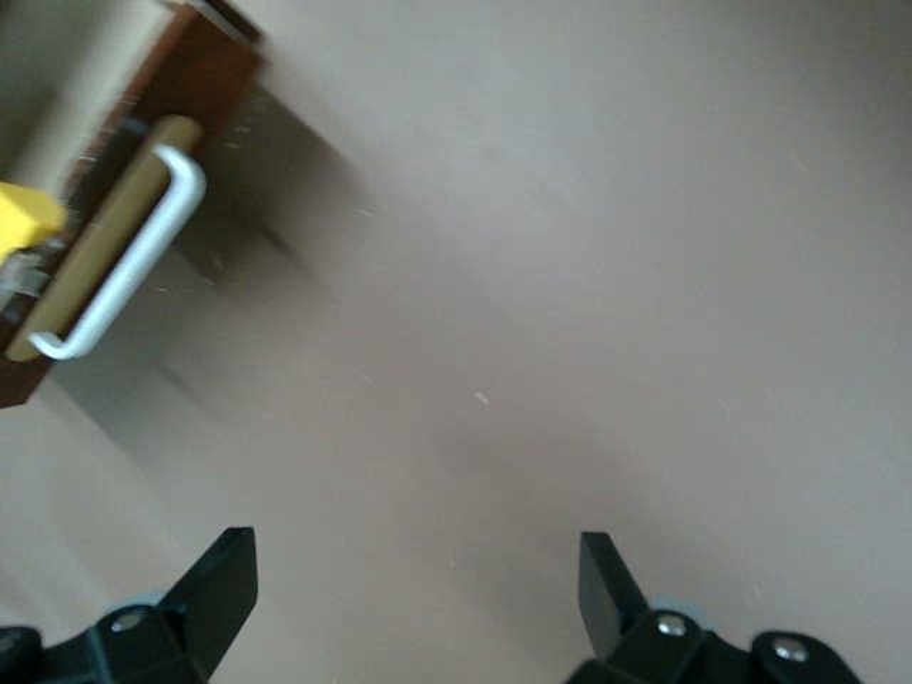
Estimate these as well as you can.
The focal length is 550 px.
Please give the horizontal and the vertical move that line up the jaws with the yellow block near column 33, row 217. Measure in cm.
Left: 25.6 cm, up: 11.8 cm

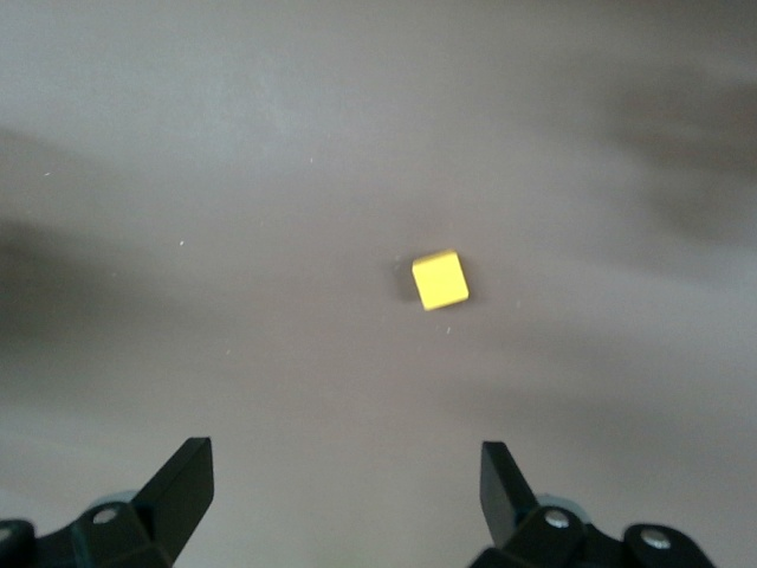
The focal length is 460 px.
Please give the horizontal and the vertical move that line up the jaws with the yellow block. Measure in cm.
Right: 7.5 cm, up: 3.5 cm

